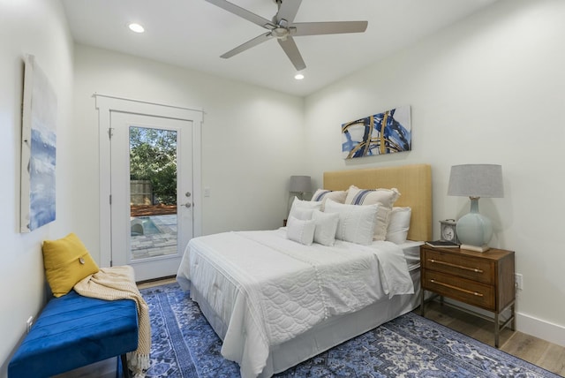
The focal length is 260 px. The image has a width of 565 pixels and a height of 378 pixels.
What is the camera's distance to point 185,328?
2205 mm

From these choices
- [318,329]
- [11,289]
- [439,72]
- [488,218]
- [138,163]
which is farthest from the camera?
[138,163]

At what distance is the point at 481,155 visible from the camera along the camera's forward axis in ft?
7.91

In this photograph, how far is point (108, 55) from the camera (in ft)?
10.1

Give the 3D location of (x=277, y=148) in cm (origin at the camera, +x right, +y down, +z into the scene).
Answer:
(-8, -68, 438)

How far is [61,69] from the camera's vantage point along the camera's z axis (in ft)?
7.43

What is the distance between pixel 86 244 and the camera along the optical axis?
2971mm

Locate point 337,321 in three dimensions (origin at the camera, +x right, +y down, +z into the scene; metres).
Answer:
(0.42, 1.00, 1.96)

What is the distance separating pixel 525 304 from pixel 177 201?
3.79 m

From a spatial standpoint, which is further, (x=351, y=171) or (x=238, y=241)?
(x=351, y=171)

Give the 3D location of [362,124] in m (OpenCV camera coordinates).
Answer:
(1.08, -0.86, 3.48)

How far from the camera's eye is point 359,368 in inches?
67.6

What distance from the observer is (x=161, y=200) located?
3408mm

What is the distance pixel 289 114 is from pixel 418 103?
2166 millimetres

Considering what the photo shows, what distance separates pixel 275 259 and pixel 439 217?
6.18 ft

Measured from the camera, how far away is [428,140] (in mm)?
2830

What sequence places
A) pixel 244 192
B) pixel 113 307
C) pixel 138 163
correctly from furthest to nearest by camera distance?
pixel 244 192 → pixel 138 163 → pixel 113 307

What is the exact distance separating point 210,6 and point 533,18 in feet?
8.91

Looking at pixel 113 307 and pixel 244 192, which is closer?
pixel 113 307

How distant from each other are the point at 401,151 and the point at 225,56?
7.26ft

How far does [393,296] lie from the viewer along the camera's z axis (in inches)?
91.2

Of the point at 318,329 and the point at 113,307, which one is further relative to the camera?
the point at 318,329

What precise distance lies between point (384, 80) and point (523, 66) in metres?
1.37
